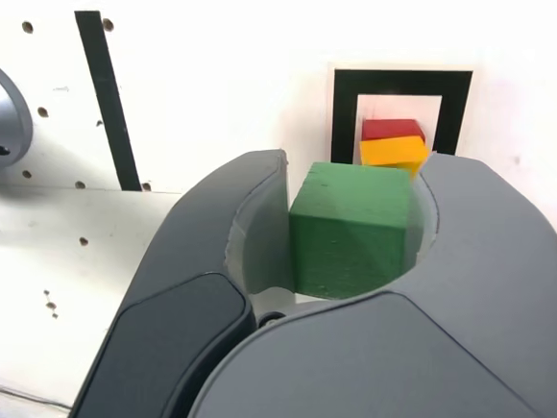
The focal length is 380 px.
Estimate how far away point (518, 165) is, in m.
0.293
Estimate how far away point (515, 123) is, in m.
0.279
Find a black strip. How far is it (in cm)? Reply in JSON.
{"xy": [89, 19], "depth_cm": 27.5}
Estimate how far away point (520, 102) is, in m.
0.271
